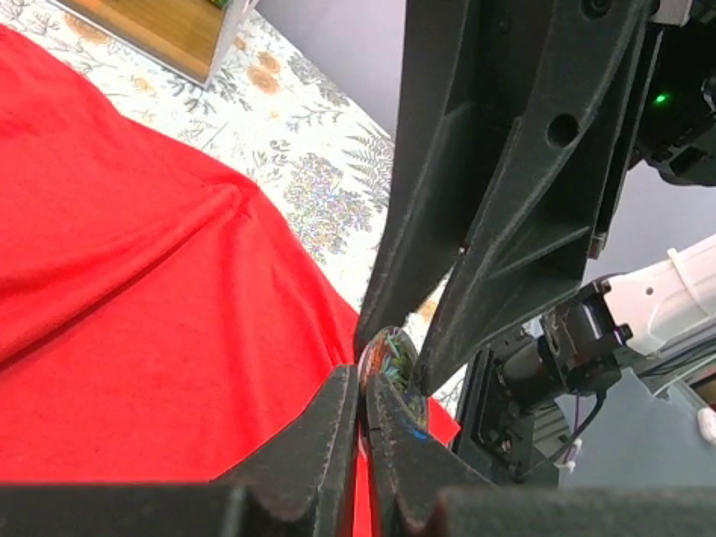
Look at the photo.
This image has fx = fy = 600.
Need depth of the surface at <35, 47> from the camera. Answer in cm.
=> Its depth is about 45.7 cm.
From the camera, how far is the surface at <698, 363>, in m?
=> Approximately 0.786 m.
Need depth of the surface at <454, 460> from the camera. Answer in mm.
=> Looks like 86 mm.
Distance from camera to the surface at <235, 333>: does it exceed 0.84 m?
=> No
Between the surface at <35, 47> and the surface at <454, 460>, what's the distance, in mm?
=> 491 mm or so.
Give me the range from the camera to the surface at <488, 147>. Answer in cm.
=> Estimated at 19.6 cm.
